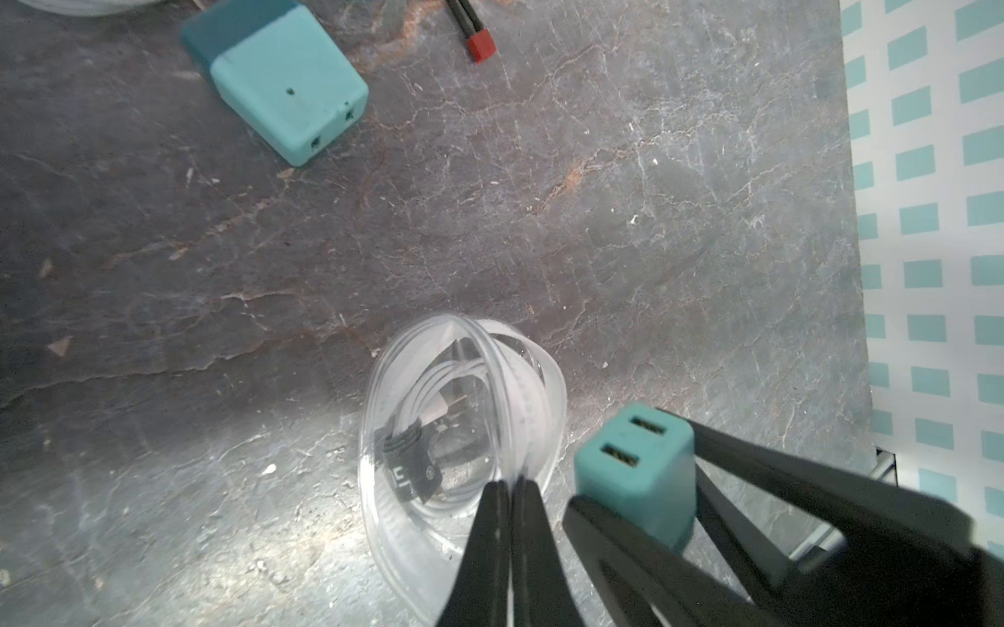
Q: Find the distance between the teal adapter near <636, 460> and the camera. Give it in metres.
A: ~0.11 metres
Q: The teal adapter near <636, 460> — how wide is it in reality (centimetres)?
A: ~4 centimetres
